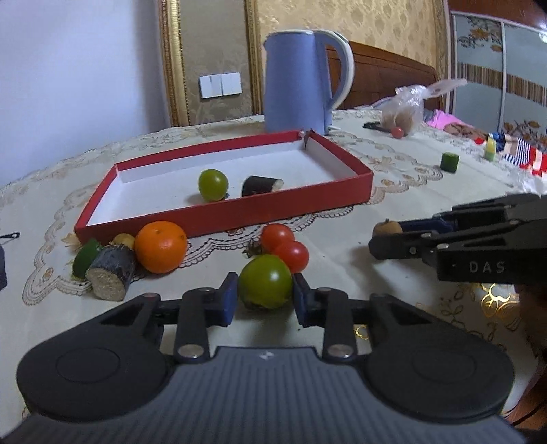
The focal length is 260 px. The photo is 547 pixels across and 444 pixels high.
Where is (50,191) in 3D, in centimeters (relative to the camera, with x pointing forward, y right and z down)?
(36.7, -42.7, -5.0)

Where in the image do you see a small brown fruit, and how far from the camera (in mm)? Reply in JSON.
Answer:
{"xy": [387, 227], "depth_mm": 181}

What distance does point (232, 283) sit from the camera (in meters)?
0.12

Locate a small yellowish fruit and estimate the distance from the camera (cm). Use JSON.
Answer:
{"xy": [124, 240], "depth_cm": 18.7}

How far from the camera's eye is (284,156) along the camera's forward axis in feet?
1.29

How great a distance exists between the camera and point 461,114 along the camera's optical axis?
2.28m

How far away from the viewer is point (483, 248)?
95 millimetres

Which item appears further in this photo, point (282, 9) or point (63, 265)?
point (282, 9)

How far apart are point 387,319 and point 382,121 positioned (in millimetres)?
632

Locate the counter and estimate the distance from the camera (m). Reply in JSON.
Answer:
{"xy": [353, 256], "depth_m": 0.200}

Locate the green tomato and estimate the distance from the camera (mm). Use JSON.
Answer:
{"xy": [266, 281], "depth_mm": 138}

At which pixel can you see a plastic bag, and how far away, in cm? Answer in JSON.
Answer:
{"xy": [407, 109], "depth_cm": 48.3}

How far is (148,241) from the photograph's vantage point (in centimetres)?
18.1

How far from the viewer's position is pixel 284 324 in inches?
5.90

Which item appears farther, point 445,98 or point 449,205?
point 445,98

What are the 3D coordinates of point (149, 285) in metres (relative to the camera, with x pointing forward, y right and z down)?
(0.183, -0.093, 0.054)

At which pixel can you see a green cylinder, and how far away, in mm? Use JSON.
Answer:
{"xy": [449, 161], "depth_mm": 342}

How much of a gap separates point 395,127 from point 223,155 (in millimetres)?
399

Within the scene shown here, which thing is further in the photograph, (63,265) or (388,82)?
(388,82)

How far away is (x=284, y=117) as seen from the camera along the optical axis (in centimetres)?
49.3

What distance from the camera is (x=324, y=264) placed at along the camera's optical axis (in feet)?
0.64

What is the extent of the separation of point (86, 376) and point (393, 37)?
7.127 feet

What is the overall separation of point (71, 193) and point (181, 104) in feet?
2.02
